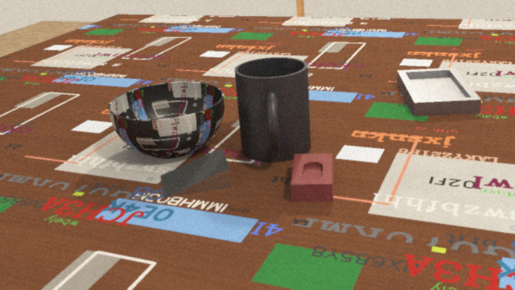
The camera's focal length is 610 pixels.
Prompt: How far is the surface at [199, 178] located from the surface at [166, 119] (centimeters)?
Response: Roughly 7.1 cm.

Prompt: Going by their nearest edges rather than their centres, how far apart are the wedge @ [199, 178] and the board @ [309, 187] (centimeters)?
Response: Roughly 6.0 cm.

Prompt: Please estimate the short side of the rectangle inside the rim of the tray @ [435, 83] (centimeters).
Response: Roughly 5.9 cm.

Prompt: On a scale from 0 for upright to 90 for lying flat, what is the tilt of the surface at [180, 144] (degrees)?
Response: Roughly 31°.

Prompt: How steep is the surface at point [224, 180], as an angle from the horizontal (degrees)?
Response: Roughly 90°.

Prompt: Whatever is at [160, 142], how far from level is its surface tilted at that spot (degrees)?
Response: Roughly 67°.

